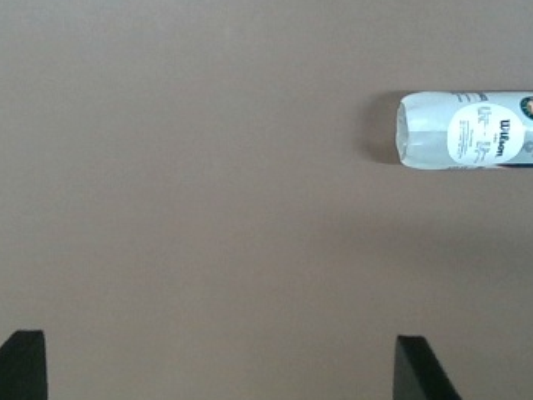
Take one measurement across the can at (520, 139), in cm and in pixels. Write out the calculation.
Actual size ≈ 7.0 cm
Endpoints: (520, 92), (521, 167)
Apparent size = √((521 - 520)² + (167 - 92)²) = 75 px
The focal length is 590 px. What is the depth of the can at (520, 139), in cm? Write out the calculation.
Distance = focal length × actual size / apparent size = 590 × 7.0 / 75 = 55.1 cm
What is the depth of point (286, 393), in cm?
67.7
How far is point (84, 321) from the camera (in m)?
0.676
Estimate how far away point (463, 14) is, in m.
0.593
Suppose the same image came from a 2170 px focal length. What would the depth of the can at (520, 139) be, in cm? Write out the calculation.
Distance = focal length × actual size / apparent size = 2170 × 7.0 / 75 = 202.5 cm
